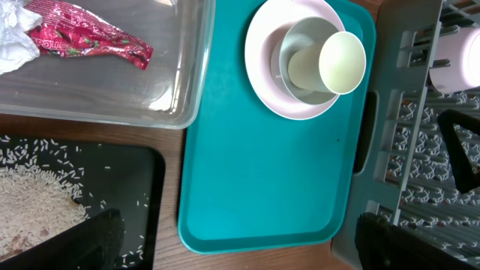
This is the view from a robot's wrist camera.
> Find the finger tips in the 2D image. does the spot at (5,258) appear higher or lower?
lower
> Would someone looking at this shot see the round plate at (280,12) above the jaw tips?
yes
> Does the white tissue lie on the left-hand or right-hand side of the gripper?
left
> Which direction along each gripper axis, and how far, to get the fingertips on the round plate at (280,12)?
right: 5.8cm, then up: 7.8cm, then forward: 32.8cm
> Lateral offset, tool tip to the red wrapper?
left: 17.0cm
